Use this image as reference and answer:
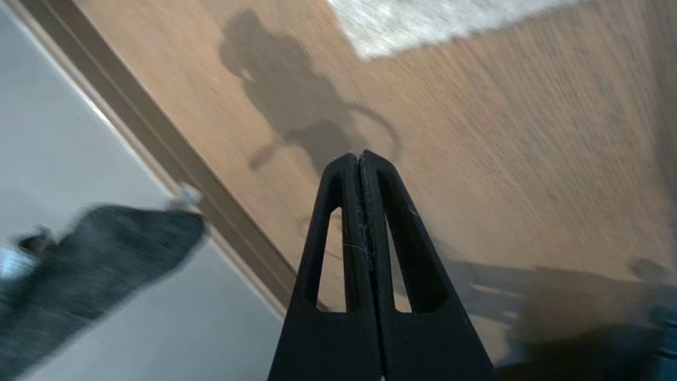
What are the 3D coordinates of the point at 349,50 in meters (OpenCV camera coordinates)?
(0.009, -0.119, 0.390)

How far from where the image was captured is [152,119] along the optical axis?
65.6cm

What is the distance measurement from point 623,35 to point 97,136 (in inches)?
23.91

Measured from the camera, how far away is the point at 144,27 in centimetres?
54.8

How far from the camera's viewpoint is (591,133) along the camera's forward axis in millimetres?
314

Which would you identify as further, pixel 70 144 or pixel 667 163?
pixel 70 144

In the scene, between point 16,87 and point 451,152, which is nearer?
point 451,152

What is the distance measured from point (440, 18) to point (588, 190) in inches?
6.71

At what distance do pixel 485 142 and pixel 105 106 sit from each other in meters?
0.51

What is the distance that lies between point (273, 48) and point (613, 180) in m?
0.31

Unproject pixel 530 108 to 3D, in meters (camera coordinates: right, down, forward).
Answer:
(0.136, -0.058, 0.328)

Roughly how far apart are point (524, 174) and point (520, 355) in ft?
1.02

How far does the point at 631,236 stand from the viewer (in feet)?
1.17

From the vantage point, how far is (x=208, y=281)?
2.388ft

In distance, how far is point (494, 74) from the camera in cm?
32.5

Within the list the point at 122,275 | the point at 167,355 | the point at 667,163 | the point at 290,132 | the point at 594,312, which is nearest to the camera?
the point at 667,163

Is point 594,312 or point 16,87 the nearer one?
point 594,312

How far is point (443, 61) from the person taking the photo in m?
0.34

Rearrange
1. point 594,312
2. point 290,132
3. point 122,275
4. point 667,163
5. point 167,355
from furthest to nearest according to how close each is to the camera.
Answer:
point 167,355 > point 290,132 > point 594,312 > point 122,275 > point 667,163

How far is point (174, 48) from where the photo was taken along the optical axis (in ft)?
1.79

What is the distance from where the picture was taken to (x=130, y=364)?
2.123 feet

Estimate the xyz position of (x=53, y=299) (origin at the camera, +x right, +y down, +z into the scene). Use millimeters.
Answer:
(-214, 82, 336)

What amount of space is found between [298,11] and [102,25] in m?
0.35
